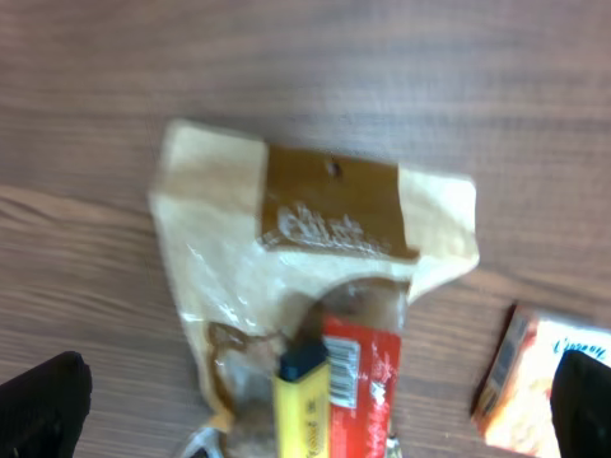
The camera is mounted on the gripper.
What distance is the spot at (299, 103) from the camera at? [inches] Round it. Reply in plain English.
The range from the camera to the spot at (299, 103) is 8 inches.
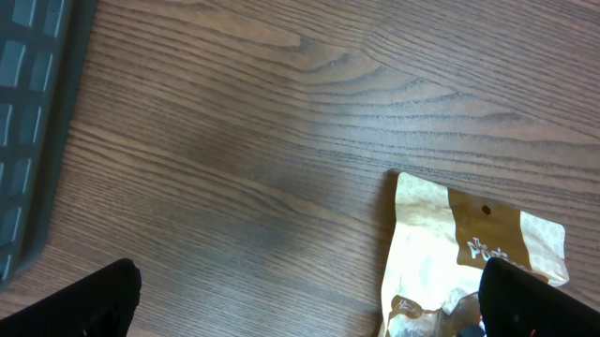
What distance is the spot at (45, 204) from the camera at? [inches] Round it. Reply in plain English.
The range from the camera to the spot at (45, 204) is 10 inches.
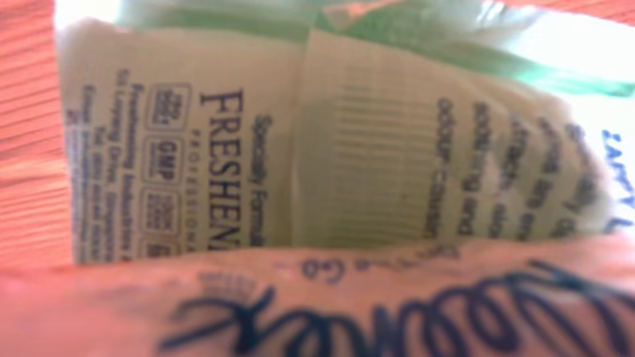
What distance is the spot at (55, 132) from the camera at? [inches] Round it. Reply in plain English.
The range from the camera to the spot at (55, 132) is 8 inches.
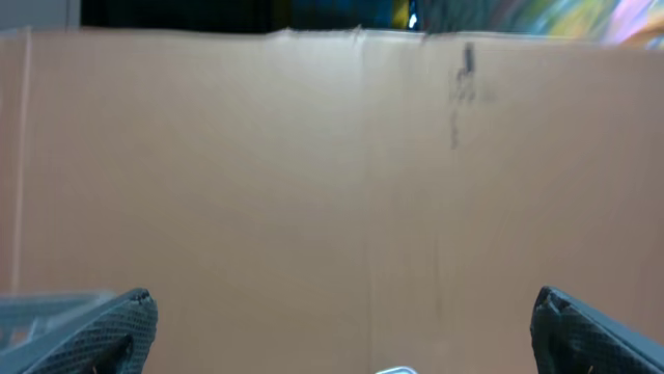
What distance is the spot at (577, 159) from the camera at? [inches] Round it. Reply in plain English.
The range from the camera to the spot at (577, 159) is 29 inches.
